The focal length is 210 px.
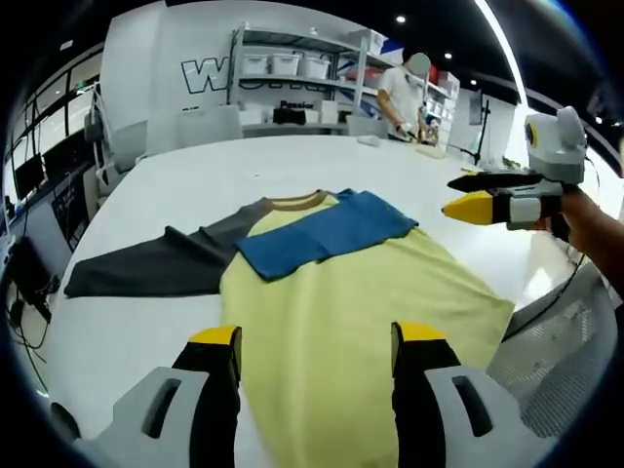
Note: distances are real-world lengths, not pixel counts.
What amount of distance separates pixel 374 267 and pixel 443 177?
27.67 inches

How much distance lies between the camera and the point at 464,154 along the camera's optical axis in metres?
1.561

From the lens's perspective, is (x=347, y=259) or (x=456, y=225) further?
(x=456, y=225)

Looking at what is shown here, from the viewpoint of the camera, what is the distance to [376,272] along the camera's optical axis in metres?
0.261

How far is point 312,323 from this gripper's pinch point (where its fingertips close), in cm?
7.9

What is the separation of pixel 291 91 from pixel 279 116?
774mm

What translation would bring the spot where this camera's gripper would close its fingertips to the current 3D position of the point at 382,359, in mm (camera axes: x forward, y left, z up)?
(40, -65, -69)

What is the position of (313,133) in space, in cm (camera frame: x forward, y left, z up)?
(262.8, 4.8, 139.0)

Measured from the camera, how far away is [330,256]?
0.275 metres

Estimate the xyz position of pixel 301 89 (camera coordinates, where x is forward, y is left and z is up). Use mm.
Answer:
(2342, 208, 1985)

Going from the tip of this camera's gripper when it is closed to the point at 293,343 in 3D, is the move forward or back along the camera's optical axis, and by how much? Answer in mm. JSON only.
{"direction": "forward", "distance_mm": 48}

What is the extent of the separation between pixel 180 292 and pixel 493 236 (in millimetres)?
634

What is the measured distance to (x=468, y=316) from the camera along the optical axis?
202 millimetres

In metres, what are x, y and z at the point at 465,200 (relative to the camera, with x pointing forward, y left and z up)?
(0.142, -0.127, 0.029)

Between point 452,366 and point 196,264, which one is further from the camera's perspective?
point 196,264

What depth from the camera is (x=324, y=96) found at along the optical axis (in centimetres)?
255.8

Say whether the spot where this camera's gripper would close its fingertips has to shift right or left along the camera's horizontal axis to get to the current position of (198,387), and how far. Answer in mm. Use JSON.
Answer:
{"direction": "left", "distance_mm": 37}

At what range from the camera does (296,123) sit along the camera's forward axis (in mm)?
1996

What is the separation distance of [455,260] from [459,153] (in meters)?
1.971

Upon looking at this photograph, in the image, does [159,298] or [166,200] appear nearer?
[159,298]

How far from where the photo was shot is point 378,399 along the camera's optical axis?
5.14 inches

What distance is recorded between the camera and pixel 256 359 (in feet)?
0.505

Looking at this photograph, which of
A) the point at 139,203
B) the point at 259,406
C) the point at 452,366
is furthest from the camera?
the point at 139,203

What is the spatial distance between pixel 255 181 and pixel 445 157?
1425 mm

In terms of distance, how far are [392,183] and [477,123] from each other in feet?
6.437

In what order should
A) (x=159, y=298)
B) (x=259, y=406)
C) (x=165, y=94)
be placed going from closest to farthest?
(x=259, y=406) < (x=159, y=298) < (x=165, y=94)

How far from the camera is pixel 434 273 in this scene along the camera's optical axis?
10.46 inches
